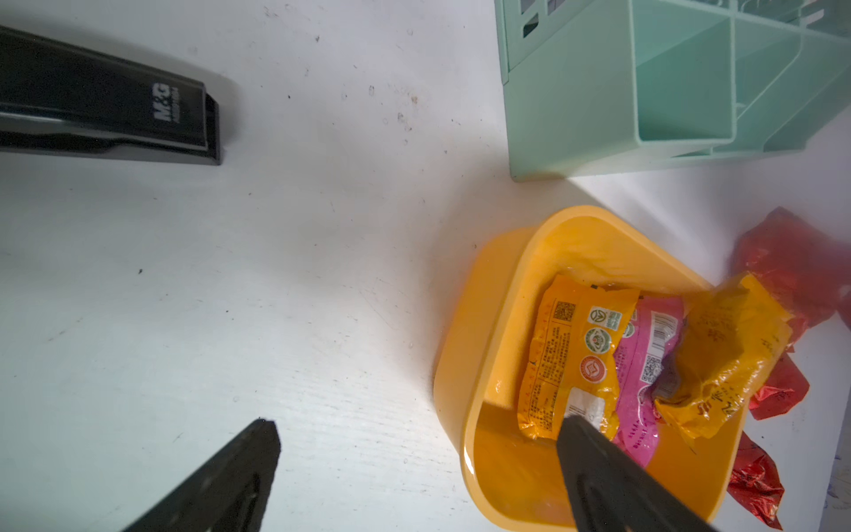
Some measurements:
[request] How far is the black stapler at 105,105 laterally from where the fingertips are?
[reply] My estimate is 0.115 m left.
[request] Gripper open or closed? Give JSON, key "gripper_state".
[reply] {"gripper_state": "open"}
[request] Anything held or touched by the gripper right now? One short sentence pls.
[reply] The gripper isn't holding anything, though one finger overlaps the yellow bin in view so I can't rule out contact there.
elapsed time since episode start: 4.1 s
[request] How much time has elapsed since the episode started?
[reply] 4.1 s
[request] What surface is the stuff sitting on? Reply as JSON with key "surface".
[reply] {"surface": "white tabletop with small dark specks"}
